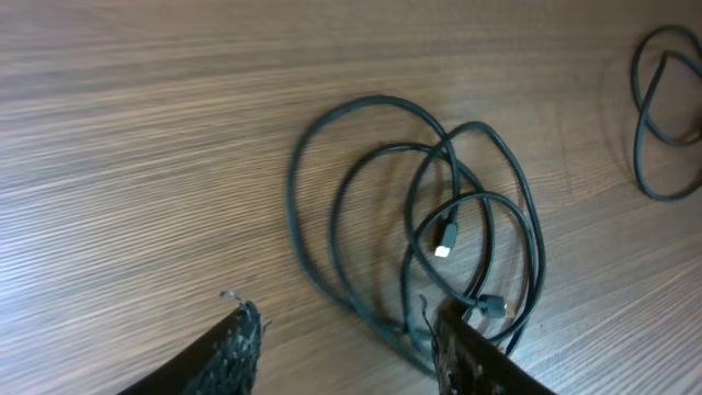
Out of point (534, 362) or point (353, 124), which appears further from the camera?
point (534, 362)

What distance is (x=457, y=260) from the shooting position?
276 mm

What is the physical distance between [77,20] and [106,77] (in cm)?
3.2

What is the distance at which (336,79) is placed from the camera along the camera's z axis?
0.804 ft

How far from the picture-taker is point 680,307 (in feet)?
1.289

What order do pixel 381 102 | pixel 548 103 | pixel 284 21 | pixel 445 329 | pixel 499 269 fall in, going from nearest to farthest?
pixel 445 329, pixel 284 21, pixel 381 102, pixel 499 269, pixel 548 103

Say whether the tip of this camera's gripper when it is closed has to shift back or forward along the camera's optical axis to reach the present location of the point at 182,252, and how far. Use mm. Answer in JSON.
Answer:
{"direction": "forward", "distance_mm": 106}

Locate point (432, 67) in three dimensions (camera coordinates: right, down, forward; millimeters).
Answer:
(63, -103, 278)

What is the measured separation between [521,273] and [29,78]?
35.5cm

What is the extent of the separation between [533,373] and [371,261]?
0.184 m

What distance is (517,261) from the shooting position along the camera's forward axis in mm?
300

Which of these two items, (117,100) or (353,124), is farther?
(353,124)

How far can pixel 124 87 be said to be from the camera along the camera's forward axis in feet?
0.639

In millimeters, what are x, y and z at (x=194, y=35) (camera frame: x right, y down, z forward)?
(-94, -97, 211)

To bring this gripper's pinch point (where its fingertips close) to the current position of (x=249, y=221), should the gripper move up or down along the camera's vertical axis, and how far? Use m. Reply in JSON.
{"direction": "up", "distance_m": 0.020}

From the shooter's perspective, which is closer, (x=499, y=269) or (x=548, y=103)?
(x=499, y=269)

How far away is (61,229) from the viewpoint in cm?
18.0

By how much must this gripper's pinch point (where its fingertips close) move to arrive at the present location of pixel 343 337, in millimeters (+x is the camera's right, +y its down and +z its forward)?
(-4, 58, 140)

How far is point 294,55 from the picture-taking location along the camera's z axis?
0.769ft

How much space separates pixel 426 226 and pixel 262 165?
0.400 feet

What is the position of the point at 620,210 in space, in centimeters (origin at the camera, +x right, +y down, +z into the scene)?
(27.5, 1.2, 36.0)

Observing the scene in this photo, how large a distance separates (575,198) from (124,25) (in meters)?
0.378

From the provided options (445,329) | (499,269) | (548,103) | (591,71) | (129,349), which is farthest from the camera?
(591,71)

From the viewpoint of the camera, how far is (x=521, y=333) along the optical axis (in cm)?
29.3

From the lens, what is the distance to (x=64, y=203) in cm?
18.1

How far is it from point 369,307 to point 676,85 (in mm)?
460

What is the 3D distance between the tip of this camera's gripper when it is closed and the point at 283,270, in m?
0.135
